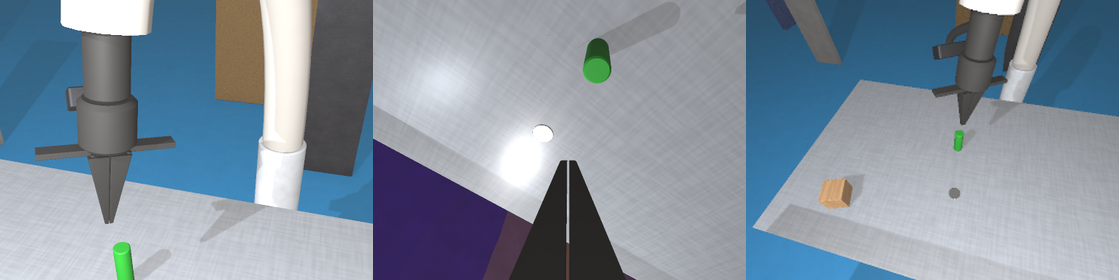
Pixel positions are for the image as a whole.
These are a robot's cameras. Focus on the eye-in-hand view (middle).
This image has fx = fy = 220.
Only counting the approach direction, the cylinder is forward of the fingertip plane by 65 millimetres.
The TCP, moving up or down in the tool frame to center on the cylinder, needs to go 40 millimetres up.
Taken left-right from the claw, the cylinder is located 22 millimetres to the right.
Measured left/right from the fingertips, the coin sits 33 millimetres to the left.
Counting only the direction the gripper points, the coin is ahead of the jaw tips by 140 millimetres.
